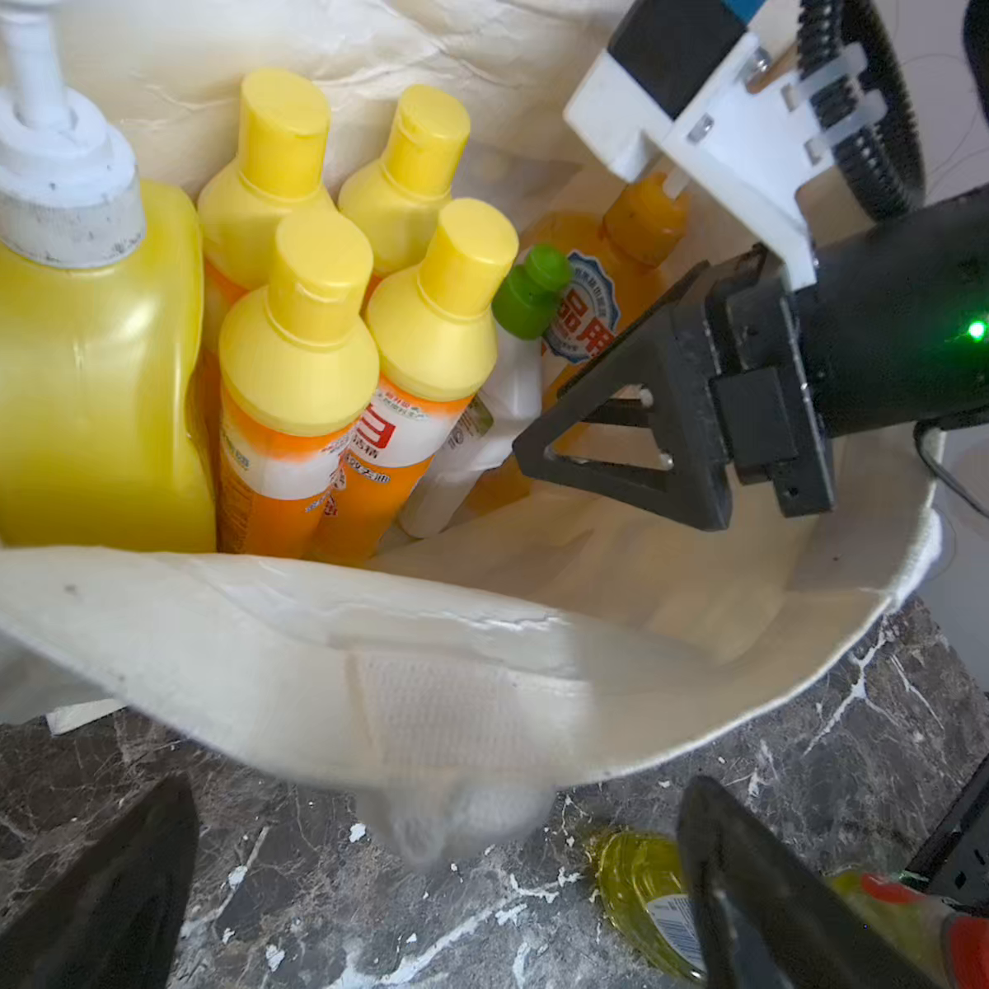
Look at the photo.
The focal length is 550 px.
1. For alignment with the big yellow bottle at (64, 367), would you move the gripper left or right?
The big yellow bottle at (64, 367) lies to the gripper's left.
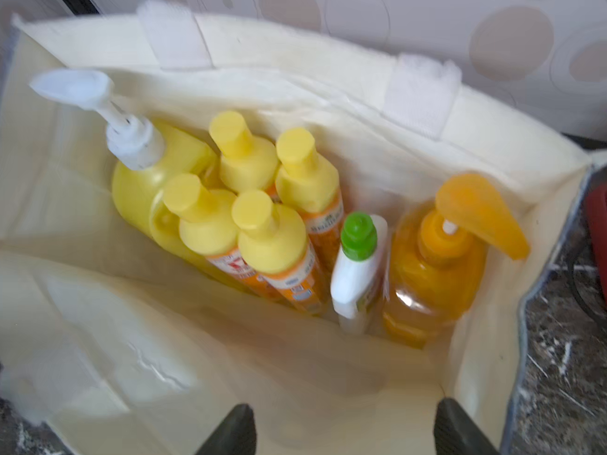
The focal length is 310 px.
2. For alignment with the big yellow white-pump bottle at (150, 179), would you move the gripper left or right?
The big yellow white-pump bottle at (150, 179) lies to the gripper's left.
